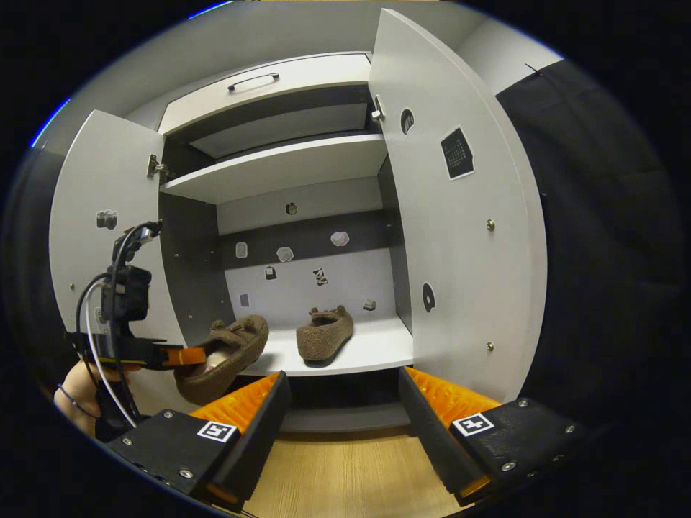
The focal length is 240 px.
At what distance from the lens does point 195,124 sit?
0.363 metres

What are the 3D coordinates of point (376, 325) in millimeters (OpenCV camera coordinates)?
(85, 201, 586)

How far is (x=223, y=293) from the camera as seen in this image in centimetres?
61.8

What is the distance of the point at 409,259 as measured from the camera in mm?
347

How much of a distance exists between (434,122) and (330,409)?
0.659 m

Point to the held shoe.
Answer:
(225, 356)

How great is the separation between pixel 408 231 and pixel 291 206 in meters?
0.415

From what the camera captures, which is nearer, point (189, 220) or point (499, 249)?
point (499, 249)

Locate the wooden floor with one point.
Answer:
(344, 475)

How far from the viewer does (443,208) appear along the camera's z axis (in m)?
0.202

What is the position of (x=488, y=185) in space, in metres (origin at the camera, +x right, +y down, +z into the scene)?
(0.095, -0.056, 0.124)

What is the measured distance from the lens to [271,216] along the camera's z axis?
64.0cm

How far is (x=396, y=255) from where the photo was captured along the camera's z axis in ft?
1.854

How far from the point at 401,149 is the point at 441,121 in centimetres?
13.5

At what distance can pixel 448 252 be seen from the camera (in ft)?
0.690

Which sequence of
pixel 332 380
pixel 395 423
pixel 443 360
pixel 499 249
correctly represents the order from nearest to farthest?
pixel 499 249 → pixel 443 360 → pixel 395 423 → pixel 332 380

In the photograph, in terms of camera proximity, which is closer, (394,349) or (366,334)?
(394,349)

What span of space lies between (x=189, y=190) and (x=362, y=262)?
1.688 ft

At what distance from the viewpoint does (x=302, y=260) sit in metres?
0.654
